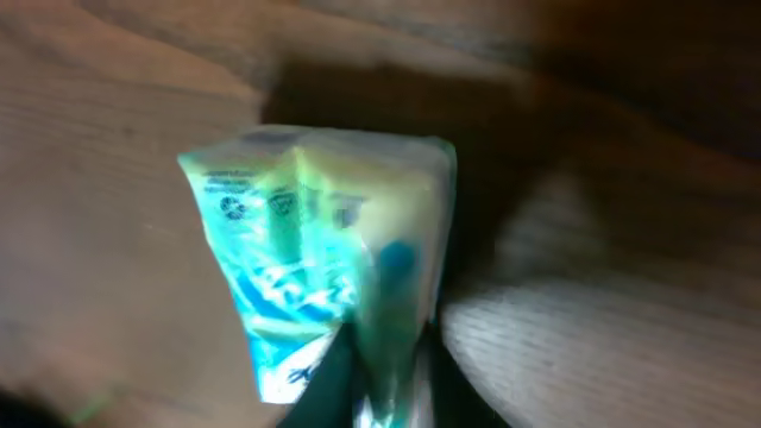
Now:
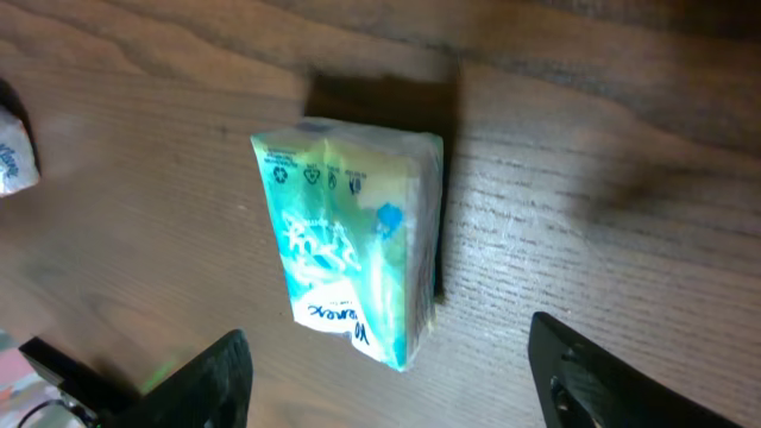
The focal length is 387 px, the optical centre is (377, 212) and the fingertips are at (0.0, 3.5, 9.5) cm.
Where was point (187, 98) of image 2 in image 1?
[78, 90]
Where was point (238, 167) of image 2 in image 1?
[147, 179]
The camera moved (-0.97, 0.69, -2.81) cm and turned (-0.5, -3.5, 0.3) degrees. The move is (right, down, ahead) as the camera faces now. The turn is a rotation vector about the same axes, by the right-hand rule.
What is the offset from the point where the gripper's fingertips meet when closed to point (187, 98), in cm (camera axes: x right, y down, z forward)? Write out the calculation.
Same point in image 1: (78, 90)
Lens distortion: small
With the camera's turn undone = (78, 90) rotated by (0.5, 3.5, -0.3) degrees = (113, 93)
Disparity in x = 113 - 187 = -74 px
Pixels from centre = 113 - 377 = -264 px
Depth = (focal length × move right - pixels from centre × move ahead) / disparity = (387 × (-0.97) - (-264) × (-2.81)) / (-74) = (-375.39 - 741.84) / (-74) = -1117.23 / (-74) = 15.1 cm
Right of the camera = (x - centre x) × depth / focal length = (187 - 377) × 15.1 / 387 = -7.4 cm
Down from the camera = (y - centre y) × depth / focal length = (98 - 212) × 15.1 / 387 = -4.4 cm
Offset = (right, down, depth) - fingertips = (-7.4, -4.4, 15.1) - (0.0, 3.5, 9.5) = (-7.4, -7.9, 5.6) cm
Between the fingers? no
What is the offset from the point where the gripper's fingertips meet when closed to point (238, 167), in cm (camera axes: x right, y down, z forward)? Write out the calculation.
Same point in image 1: (147, 179)
Lens distortion: small
With the camera's turn undone = (147, 179) rotated by (0.5, 3.5, -0.3) degrees = (178, 178)
Disparity in x = 178 - 238 = -60 px
Pixels from centre = 178 - 377 = -199 px
Depth = (focal length × move right - pixels from centre × move ahead) / disparity = (387 × (-0.97) - (-199) × (-2.81)) / (-60) = (-375.39 - 559.19) / (-60) = -934.58 / (-60) = 15.6 cm
Right of the camera = (x - centre x) × depth / focal length = (238 - 377) × 15.6 / 387 = -5.6 cm
Down from the camera = (y - centre y) × depth / focal length = (167 - 212) × 15.6 / 387 = -1.8 cm
Offset = (right, down, depth) - fingertips = (-5.6, -1.8, 15.6) - (0.0, 3.5, 9.5) = (-5.6, -5.3, 6.1) cm
Between the fingers? no
